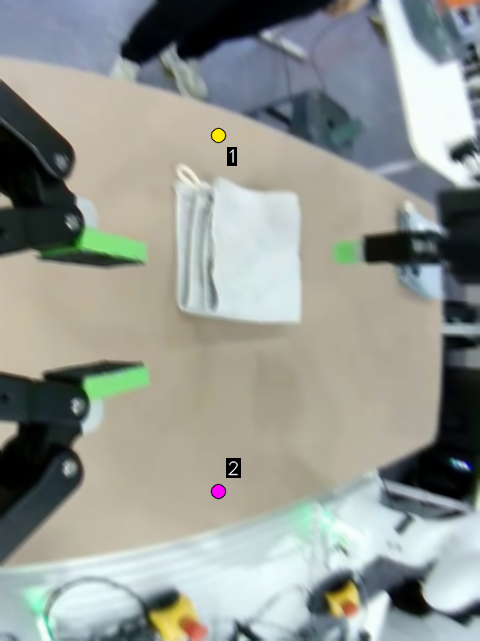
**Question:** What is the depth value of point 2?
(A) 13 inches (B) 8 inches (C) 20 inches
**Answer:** C

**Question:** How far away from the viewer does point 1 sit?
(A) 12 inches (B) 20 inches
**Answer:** B

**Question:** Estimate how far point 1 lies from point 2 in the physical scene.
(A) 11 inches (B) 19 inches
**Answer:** B

